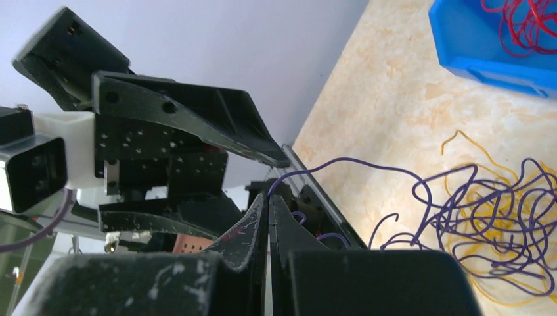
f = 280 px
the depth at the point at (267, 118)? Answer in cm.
I'd estimate 76.0 cm.

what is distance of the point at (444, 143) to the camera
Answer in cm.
I'd estimate 37.1 cm.

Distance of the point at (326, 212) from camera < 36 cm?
No.

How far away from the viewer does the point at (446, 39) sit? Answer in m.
Somewhere near 0.321 m.

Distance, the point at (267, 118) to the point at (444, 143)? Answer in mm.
~469 mm

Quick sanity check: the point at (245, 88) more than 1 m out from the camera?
No.

